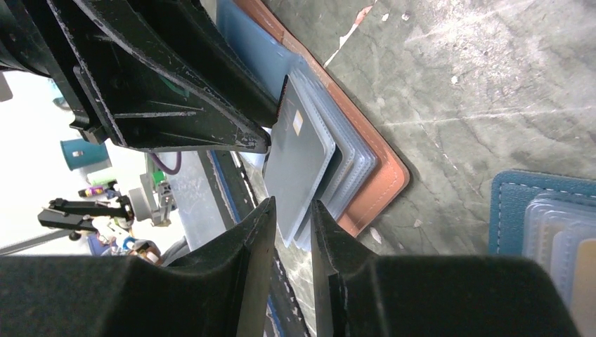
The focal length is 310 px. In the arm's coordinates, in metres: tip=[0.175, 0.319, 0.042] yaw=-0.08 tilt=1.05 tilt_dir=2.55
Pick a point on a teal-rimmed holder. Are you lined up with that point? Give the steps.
Teal-rimmed holder: pixel (520, 203)
Spot straight below the gripper: (339, 189)
Gap right in the picture ≈ 0.082 m
Gap up in the picture ≈ 0.033 m, ignoring height (the point only appears below the landing spot because of the viewpoint)
Picture right, in the arm's axes = (cos(yaw), sin(yaw)) = (cos(-0.08), sin(-0.08)) = (0.997, -0.080)
Picture up, in the arm's axes = (-sin(yaw), cos(yaw)) = (0.080, 0.997)
Move = gap right × picture right + gap up × picture up = 0.082 × (0.997, -0.080) + 0.033 × (0.080, 0.997) = (0.084, 0.026) m
Target = tip + move = (0.175, 0.319) + (0.084, 0.026) = (0.259, 0.345) m
Distance to move = √(0.084² + 0.026²) = 0.088 m
Lined up (within 0.02 m)? 0.088 ≥ 0.02, so no
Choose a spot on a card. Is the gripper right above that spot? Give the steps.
Card: pixel (299, 165)
Spot straight below the gripper: (339, 189)
Gap right in the picture ≈ -0.014 m
Gap up in the picture ≈ 0.012 m
Picture right, in the arm's axes = (cos(yaw), sin(yaw)) = (cos(-0.08), sin(-0.08)) = (0.997, -0.080)
Picture up, in the arm's axes = (-sin(yaw), cos(yaw)) = (0.080, 0.997)
Move = gap right × picture right + gap up × picture up = -0.014 × (0.997, -0.080) + 0.012 × (0.080, 0.997) = (-0.013, 0.013) m
Target = tip + move = (0.175, 0.319) + (-0.013, 0.013) = (0.162, 0.332) m
Distance to move = √((-0.013)² + 0.013²) = 0.018 m
Lined up (within 0.02 m)? 0.018 < 0.02, so yes
